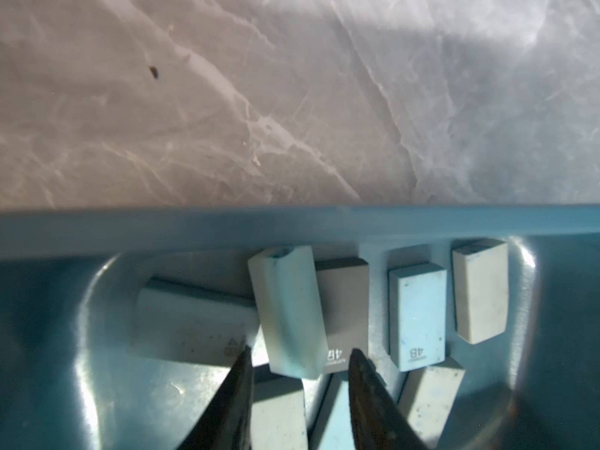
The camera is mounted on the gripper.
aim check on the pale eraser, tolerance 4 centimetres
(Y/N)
Y

